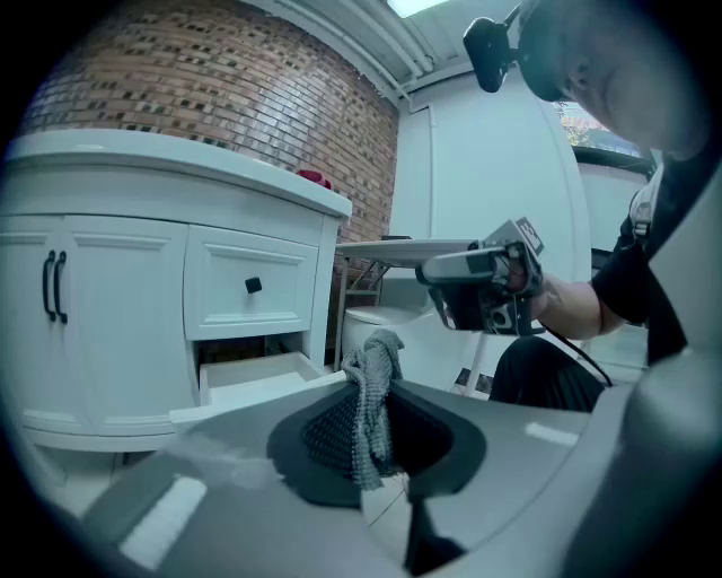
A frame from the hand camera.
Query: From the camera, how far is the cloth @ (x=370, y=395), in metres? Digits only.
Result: 0.090
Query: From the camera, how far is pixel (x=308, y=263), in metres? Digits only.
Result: 0.429
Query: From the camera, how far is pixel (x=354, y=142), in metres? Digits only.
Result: 0.998
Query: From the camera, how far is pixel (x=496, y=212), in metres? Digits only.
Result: 0.929
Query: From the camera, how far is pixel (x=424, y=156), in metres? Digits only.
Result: 1.212
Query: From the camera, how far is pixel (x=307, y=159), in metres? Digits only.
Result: 0.793
